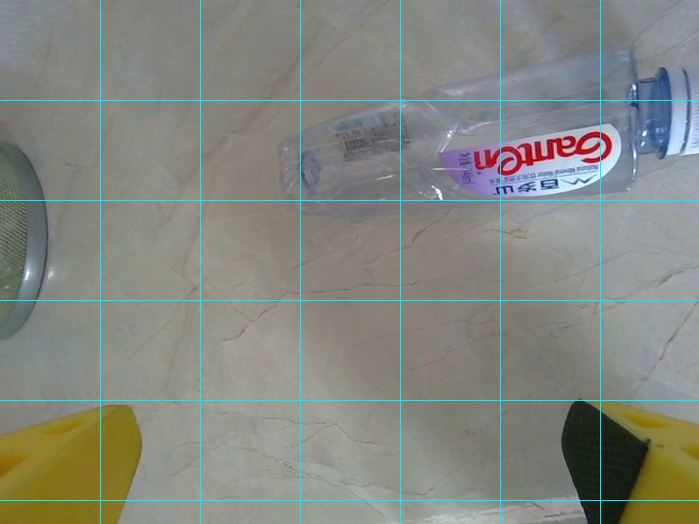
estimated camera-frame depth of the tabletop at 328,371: 26 centimetres
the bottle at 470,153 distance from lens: 17 centimetres
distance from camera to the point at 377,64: 25 centimetres
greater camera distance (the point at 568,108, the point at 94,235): The point at 94,235
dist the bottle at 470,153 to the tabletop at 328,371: 15 centimetres
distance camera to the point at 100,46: 38 centimetres
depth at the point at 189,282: 32 centimetres
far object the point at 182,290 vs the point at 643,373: The point at 182,290
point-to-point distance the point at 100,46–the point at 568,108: 40 centimetres
